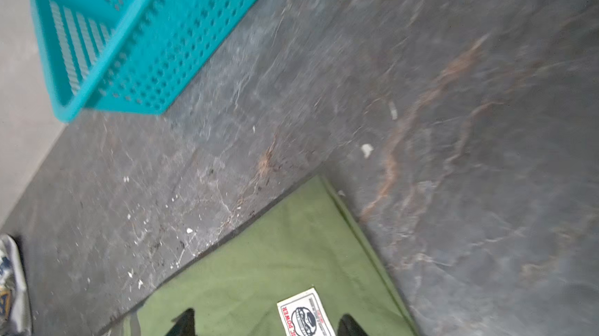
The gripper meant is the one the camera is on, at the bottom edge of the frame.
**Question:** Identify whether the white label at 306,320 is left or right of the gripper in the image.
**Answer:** That's right.

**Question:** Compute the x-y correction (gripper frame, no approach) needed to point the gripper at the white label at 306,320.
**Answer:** Move 3.4 cm to the right and 9.6 cm down.

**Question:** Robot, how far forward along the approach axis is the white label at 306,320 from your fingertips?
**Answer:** The white label at 306,320: 7.0 cm.

